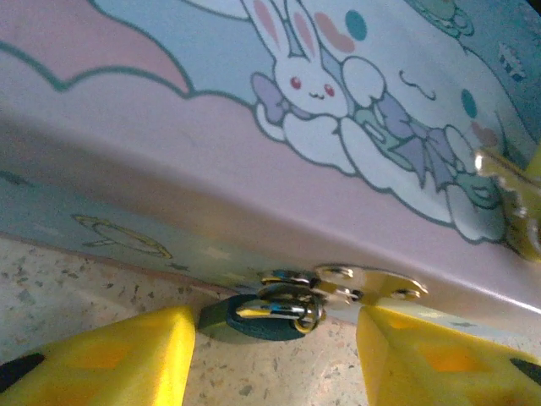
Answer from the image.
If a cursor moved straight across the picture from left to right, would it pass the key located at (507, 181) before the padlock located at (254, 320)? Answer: no
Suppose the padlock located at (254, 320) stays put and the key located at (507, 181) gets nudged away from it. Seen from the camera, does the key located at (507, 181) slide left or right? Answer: right
